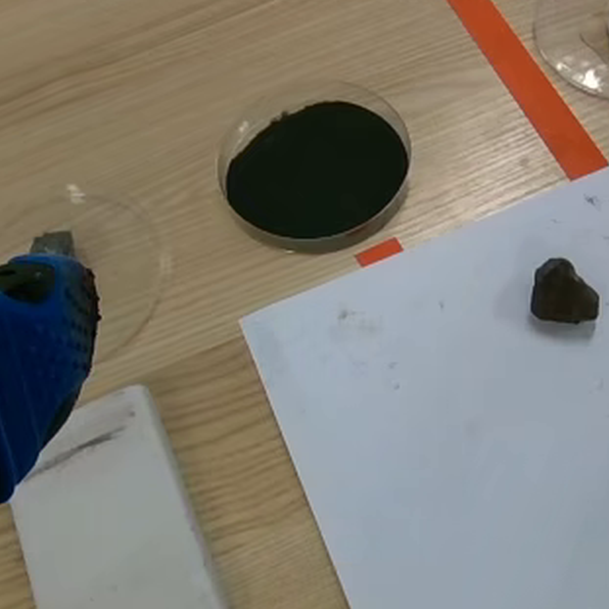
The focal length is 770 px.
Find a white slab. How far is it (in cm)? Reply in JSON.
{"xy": [112, 549], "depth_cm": 27.7}
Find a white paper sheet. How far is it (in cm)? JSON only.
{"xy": [592, 482], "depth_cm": 28.4}
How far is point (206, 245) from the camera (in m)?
0.347
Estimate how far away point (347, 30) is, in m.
0.399
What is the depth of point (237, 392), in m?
0.314
